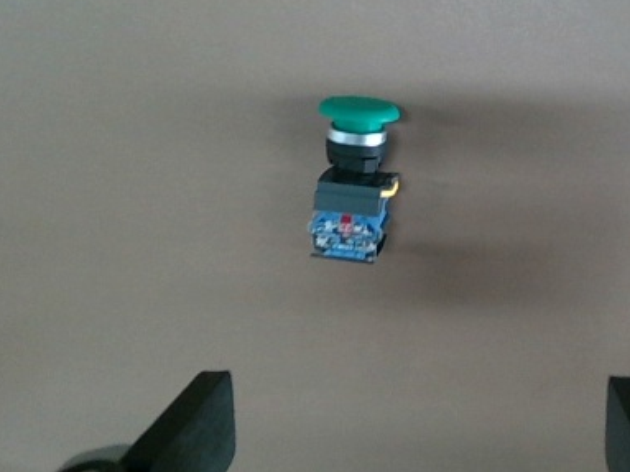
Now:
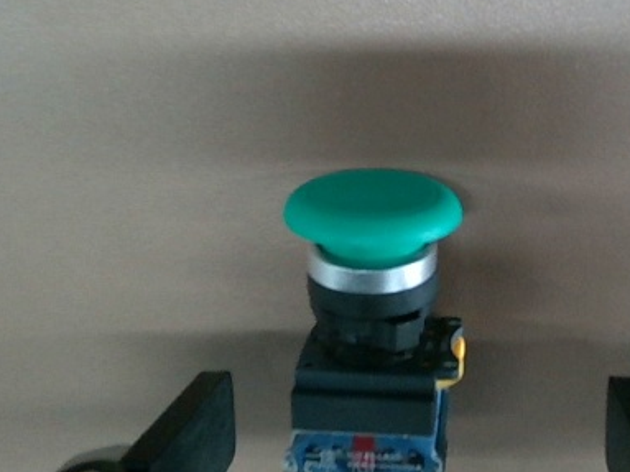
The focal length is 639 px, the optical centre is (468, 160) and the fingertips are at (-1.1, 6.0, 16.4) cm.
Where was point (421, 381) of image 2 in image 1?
[374, 190]
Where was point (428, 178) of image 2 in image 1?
[387, 102]
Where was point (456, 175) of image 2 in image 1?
[401, 101]
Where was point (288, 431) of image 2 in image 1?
[311, 211]
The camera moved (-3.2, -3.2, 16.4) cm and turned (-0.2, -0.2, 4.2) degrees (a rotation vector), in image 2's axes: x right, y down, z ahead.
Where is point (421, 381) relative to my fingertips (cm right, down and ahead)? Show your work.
In image 1: (374, 190)
Lens distortion: small
Corrected for the turn = (374, 190) rotated by (0.2, 0.2, -4.2) degrees = (379, 194)
Parallax in y = 194 - 381 = -187 px
Pixels from centre = 194 - 160 = 34 px
Depth = (focal length × move down - pixels from centre × move ahead) / parallax = (639 × (-3.2) - 34 × 16.4) / (-187) = (-2044.8 - 557.6) / (-187) = -2602.4 / (-187) = 13.9 cm
Right of the camera = (x - centre x) × depth / focal length = (421 - 468) × 13.9 / 639 = -1.0 cm
Down from the camera = (y - centre y) × depth / focal length = (381 - 160) × 13.9 / 639 = 4.8 cm
Offset = (right, down, depth) - fingertips = (-1.0, 4.8, 13.9) - (-1.1, 6.0, 16.4) = (0.1, -1.2, -2.5) cm
Between the fingers? maybe
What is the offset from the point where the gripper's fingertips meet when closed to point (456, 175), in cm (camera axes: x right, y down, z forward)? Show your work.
In image 1: (401, 101)
Lens distortion: small
Corrected for the turn = (401, 101) rotated by (0.2, 0.2, -4.2) degrees = (399, 104)
Parallax in y = 104 - 175 = -71 px
Pixels from centre = 104 - 160 = -56 px
Depth = (focal length × move down - pixels from centre × move ahead) / parallax = (639 × (-3.2) - (-56) × 16.4) / (-71) = (-2044.8 - (-918.4)) / (-71) = -1126.4 / (-71) = 15.9 cm
Right of the camera = (x - centre x) × depth / focal length = (456 - 468) × 15.9 / 639 = -0.3 cm
Down from the camera = (y - centre y) × depth / focal length = (175 - 160) × 15.9 / 639 = 0.4 cm
Offset = (right, down, depth) - fingertips = (-0.3, 0.4, 15.9) - (-1.1, 6.0, 16.4) = (0.8, -5.6, -0.5) cm
Between the fingers? no
